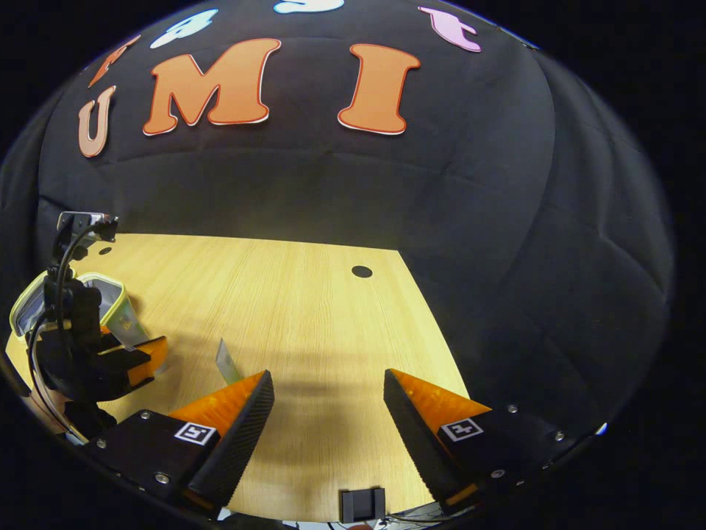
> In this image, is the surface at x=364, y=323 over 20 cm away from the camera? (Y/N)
Y
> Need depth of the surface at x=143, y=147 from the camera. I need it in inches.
Close to 13.9 in.
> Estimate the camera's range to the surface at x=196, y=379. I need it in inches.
That's 10.1 in.
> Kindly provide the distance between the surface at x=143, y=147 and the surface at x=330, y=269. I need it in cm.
The distance is about 64.0 cm.
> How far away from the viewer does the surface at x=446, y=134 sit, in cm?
That's 46.9 cm.
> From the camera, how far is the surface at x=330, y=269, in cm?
Maybe 57.5 cm.
